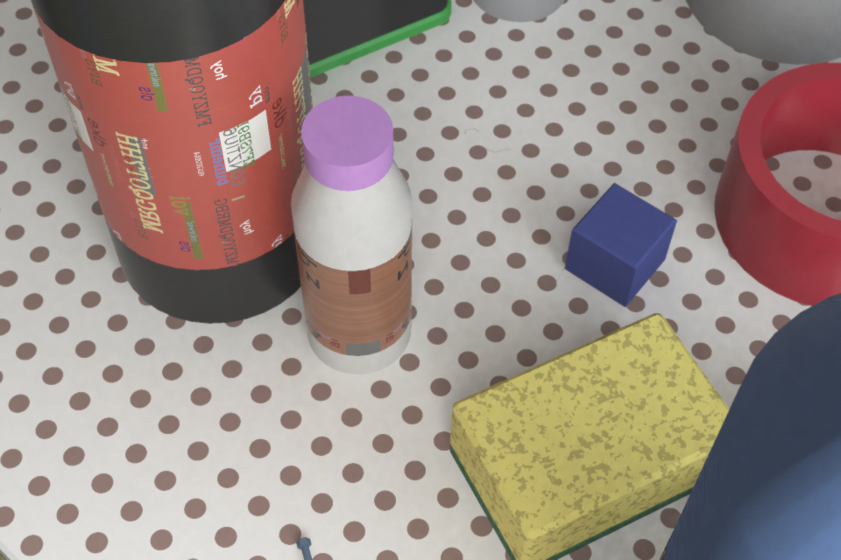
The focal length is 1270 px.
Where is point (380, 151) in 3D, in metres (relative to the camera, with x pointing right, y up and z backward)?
(-0.013, 0.041, -0.411)

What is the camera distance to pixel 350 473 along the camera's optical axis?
486mm

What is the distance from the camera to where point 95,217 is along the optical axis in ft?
1.806

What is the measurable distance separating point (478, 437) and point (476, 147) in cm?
16.8

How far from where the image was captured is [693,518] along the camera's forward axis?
0.872 ft

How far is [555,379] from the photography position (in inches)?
18.34

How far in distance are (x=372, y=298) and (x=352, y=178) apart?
0.213ft

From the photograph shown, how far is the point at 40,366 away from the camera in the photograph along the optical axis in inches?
20.08

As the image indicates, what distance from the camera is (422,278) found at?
53.5 centimetres

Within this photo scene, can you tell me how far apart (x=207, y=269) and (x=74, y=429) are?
0.082m

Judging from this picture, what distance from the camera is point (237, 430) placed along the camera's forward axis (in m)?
0.495

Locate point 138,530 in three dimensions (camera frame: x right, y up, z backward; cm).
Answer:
(-10.5, -9.3, -47.2)

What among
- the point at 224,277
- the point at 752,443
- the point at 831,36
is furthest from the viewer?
the point at 831,36

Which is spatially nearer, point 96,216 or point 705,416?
point 705,416

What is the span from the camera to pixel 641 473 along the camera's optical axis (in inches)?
17.54

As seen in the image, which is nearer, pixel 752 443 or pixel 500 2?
pixel 752 443

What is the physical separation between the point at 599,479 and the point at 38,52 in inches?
13.40
